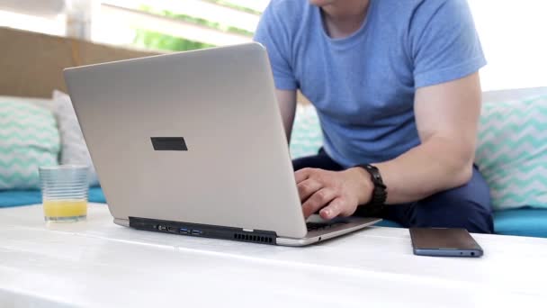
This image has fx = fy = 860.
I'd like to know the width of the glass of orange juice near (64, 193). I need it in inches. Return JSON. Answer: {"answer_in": 2.9}
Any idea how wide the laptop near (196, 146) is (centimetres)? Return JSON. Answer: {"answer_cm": 28.8}
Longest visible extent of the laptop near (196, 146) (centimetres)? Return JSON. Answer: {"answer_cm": 42.8}
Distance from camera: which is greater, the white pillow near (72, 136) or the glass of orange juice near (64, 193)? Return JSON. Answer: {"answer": "white pillow"}
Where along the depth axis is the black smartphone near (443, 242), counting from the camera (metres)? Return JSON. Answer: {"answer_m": 1.124}
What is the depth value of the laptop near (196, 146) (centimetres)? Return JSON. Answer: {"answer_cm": 114.8}
